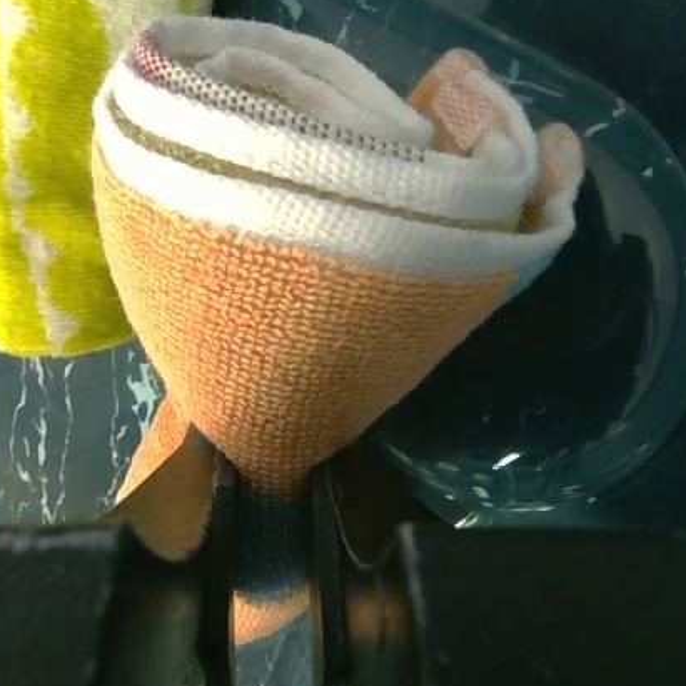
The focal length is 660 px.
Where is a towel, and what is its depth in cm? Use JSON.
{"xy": [314, 231], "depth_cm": 8.1}
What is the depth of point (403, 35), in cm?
14.9
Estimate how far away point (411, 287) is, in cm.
8.6
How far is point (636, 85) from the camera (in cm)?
11.6
